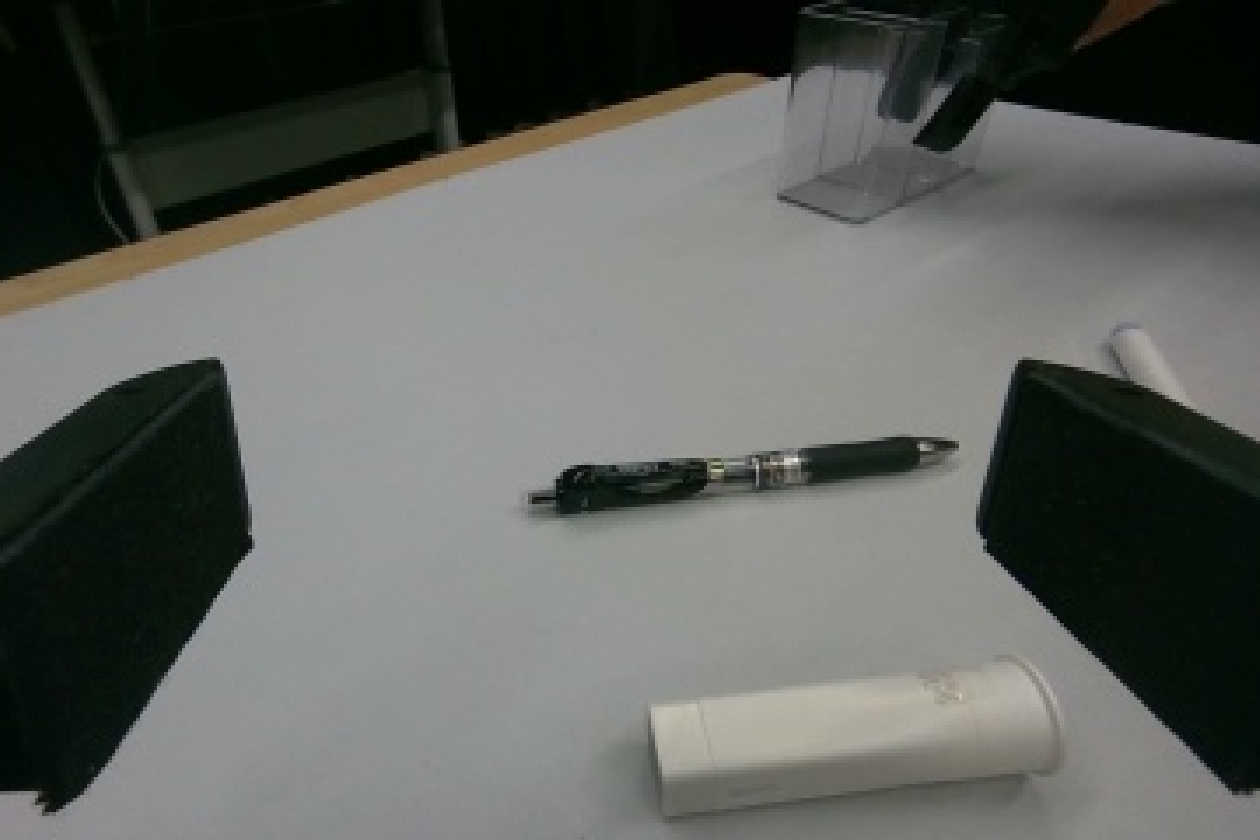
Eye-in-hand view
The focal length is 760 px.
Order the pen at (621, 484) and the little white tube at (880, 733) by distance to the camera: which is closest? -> The little white tube
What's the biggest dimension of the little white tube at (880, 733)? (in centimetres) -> Roughly 8.9cm
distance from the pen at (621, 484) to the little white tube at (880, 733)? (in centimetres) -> Roughly 10.8cm
